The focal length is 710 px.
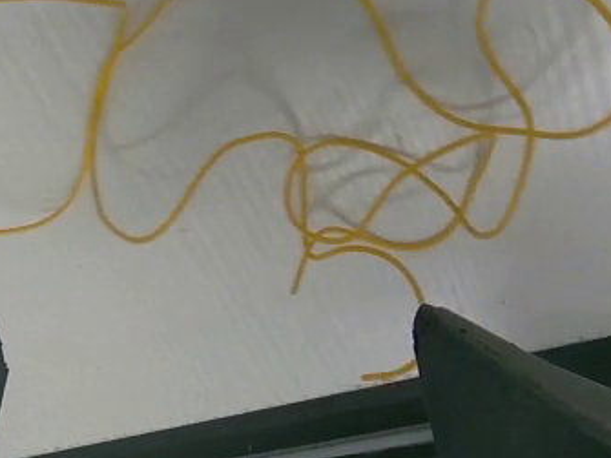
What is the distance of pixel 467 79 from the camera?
213 mm

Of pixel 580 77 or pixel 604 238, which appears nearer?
pixel 580 77

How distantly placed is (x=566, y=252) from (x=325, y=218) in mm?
76

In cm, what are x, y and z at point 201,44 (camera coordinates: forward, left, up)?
(21.6, 3.2, 5.6)

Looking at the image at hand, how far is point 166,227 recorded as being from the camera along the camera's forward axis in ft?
0.82

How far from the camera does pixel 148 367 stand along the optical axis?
283 millimetres

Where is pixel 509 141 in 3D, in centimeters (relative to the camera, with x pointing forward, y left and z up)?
(22.0, -6.0, 2.6)

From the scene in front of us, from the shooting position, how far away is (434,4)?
8.00 inches

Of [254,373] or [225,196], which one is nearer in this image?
[225,196]

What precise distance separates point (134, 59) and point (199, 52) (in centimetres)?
2.2

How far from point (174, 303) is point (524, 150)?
0.13 m

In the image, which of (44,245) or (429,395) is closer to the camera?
(429,395)

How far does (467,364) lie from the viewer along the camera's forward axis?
0.401ft

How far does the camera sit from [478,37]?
20.6 centimetres

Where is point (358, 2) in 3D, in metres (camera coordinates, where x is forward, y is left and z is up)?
(0.205, -0.014, 0.064)

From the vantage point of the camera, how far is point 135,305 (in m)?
0.27

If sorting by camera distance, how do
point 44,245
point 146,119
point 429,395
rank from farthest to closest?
point 44,245, point 146,119, point 429,395

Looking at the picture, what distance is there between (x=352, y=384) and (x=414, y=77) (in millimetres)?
120

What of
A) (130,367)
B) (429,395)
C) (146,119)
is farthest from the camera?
(130,367)

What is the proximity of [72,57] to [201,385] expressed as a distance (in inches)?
5.43

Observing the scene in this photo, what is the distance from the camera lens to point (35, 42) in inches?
8.71

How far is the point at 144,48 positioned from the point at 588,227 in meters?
0.15

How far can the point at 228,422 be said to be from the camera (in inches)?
11.50
